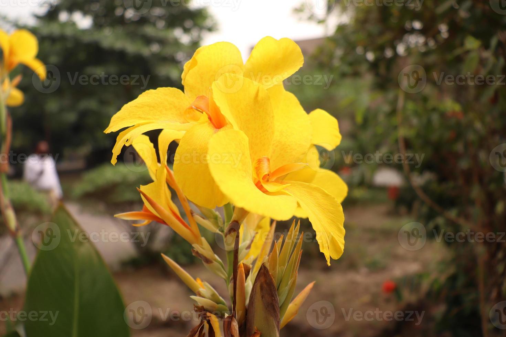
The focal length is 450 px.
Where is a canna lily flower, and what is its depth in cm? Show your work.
Position in the image: (207, 110)
Edges: (113, 163), (301, 57)
Span in the image = sqrt((301 - 113)^2 + (163 - 57)^2) = 216 px
Actual span: about 14.4 cm
Depth = focal length * actual span / span in the image = 450 * 14.4 / 216 = 30.0 cm
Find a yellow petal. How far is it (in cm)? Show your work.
Position in the image: (197, 166)
Edges: (192, 126), (202, 205)
Span in the image = sqrt((202 - 192)^2 + (205 - 126)^2) = 80 px
Actual span: about 4.7 cm
Depth = focal length * actual span / span in the image = 450 * 4.7 / 80 = 26.4 cm
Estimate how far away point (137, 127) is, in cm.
28.8
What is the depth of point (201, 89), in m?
0.309
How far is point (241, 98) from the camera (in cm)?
26.7
